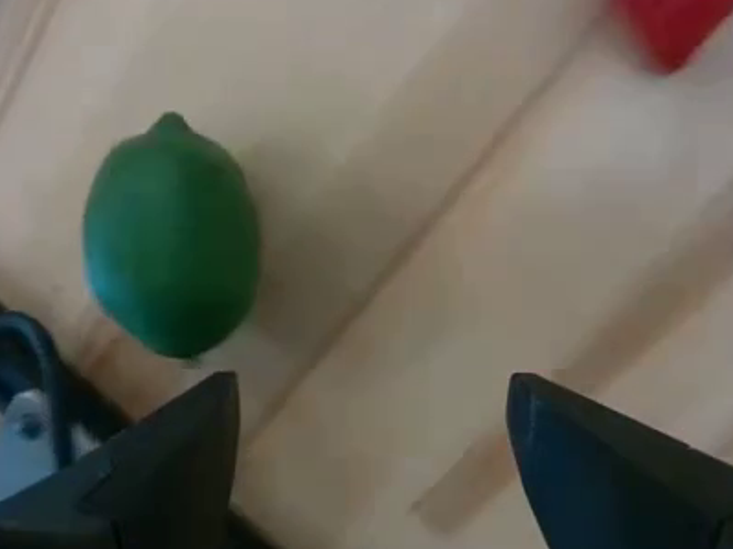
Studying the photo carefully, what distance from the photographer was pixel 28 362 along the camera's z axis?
0.667 ft

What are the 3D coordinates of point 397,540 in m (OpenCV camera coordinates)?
(0.010, 0.091, 0.201)

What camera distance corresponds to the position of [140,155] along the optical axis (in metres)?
0.154

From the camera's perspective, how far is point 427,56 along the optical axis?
0.176 m

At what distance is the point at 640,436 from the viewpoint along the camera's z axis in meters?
0.081

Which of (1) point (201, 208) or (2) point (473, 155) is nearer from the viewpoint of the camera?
(1) point (201, 208)

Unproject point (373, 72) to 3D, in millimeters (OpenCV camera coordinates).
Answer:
(2, -60, 179)

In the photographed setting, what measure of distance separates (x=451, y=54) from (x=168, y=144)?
0.275ft

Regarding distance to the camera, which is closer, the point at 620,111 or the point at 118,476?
the point at 118,476

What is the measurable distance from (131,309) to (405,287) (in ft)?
0.268

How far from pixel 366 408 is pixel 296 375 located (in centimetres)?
2.6

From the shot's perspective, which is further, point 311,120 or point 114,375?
point 114,375

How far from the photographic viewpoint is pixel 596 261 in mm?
176

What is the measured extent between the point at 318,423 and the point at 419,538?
0.052 meters

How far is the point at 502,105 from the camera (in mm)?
174

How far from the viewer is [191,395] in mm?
92

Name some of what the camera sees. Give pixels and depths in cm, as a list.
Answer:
- green lime [173,234]: 15.0 cm
- strawberry [684,0]: 14.4 cm

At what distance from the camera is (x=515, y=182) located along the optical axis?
17.7cm
